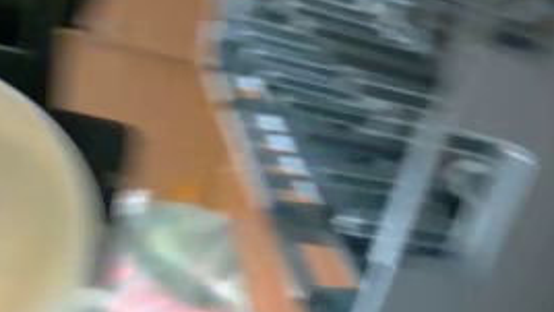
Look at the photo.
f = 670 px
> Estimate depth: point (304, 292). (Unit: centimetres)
35.4 centimetres, roughly.
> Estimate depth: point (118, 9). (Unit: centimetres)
86.2 centimetres, roughly.
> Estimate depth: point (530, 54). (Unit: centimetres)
23.8 centimetres, roughly.
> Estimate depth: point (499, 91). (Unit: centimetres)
24.1 centimetres, roughly.
